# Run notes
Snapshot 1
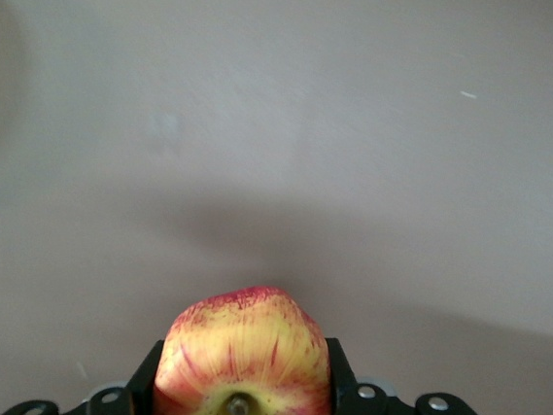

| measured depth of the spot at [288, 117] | 26.1 cm |
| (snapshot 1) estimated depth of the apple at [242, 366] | 11.2 cm |
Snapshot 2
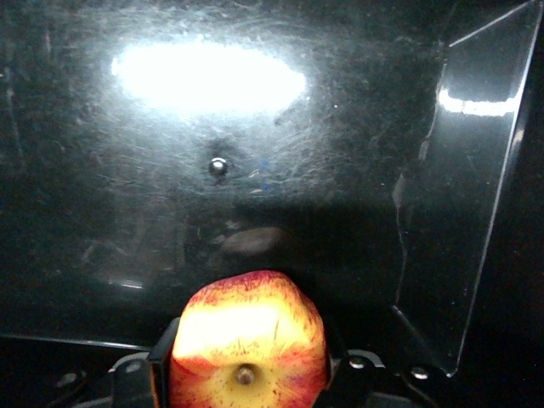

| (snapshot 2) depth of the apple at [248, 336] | 11.7 cm |
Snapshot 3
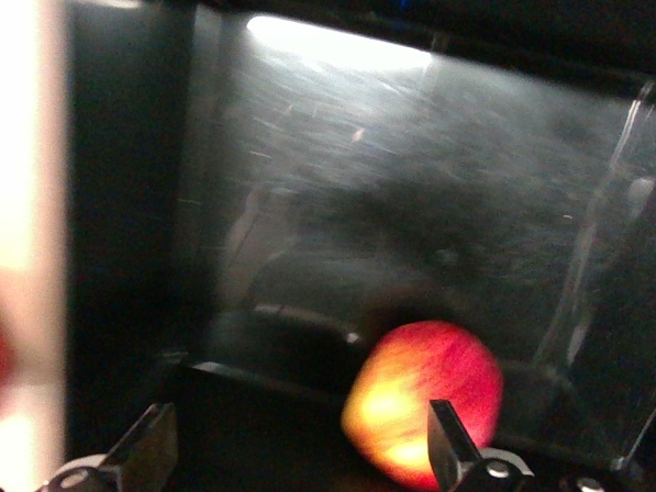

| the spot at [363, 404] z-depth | 23.3 cm |
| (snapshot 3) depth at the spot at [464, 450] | 11.5 cm |
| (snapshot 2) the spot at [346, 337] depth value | 17.4 cm |
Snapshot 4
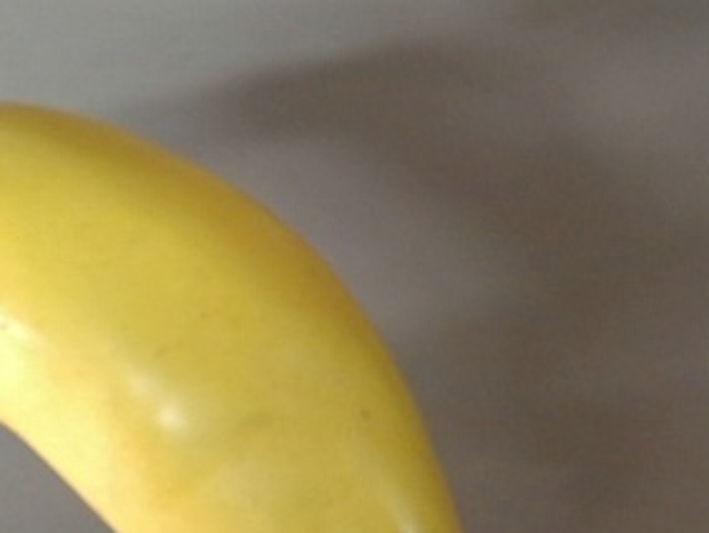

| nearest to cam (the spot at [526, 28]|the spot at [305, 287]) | the spot at [305, 287] |
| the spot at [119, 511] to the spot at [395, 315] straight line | 15.2 cm |
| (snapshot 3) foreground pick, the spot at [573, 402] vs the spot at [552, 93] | the spot at [552, 93] |
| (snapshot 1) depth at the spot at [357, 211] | 27.1 cm |
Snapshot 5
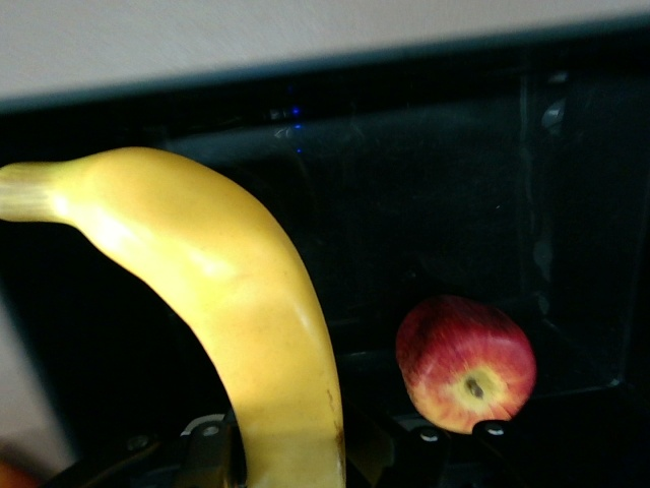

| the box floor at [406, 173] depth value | 22.8 cm |
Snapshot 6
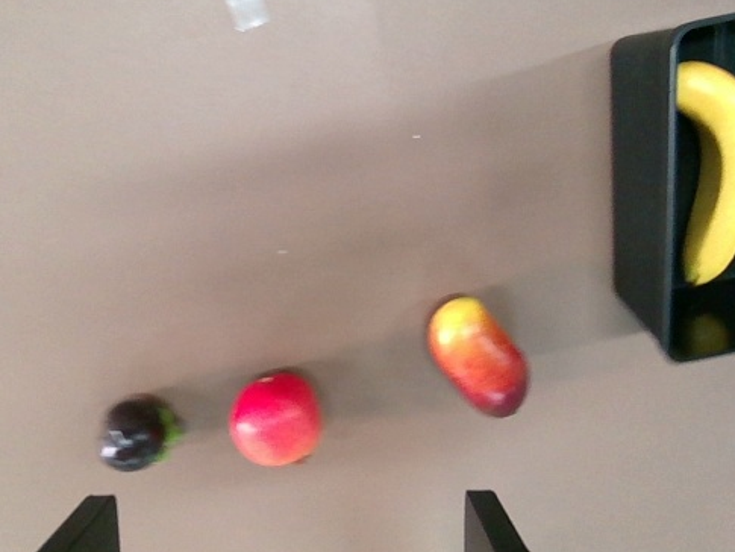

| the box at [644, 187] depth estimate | 45.0 cm |
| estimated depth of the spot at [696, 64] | 43.9 cm |
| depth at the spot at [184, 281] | 50.3 cm |
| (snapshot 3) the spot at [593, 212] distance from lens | 22.6 cm |
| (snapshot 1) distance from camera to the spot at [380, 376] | 28.8 cm |
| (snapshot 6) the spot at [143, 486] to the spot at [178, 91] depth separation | 13.7 cm |
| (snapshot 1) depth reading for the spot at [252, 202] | 26.9 cm |
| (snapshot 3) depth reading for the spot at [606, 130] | 21.2 cm |
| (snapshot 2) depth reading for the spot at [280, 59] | 15.5 cm |
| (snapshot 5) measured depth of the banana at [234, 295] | 10.8 cm |
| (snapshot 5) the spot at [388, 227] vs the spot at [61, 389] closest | the spot at [61, 389] |
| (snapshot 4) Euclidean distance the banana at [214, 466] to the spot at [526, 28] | 14.9 cm |
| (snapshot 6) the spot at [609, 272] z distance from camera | 53.8 cm |
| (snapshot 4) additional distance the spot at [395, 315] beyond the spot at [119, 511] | 14.7 cm |
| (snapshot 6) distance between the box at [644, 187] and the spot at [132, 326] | 43.7 cm |
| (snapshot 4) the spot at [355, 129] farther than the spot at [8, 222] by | 13.0 cm |
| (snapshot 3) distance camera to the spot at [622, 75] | 20.3 cm |
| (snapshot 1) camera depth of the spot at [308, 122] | 26.2 cm |
